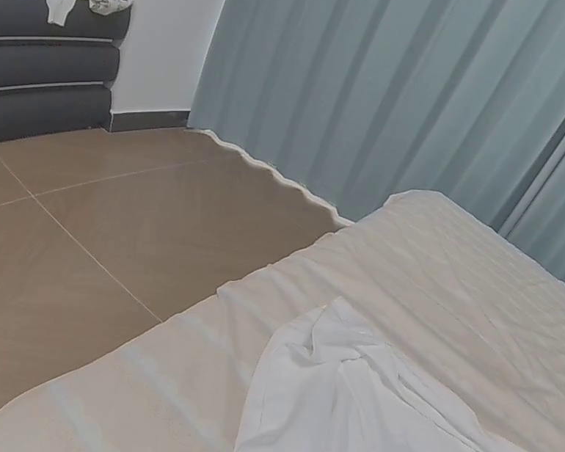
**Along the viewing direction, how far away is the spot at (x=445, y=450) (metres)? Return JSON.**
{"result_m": 0.327}

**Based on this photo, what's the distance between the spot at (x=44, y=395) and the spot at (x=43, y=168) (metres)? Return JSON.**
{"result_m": 1.283}

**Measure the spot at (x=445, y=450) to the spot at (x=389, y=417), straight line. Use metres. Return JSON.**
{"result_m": 0.072}

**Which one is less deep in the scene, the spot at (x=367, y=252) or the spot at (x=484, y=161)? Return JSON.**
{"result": "spot at (x=367, y=252)"}

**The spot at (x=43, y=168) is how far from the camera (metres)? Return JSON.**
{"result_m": 1.304}

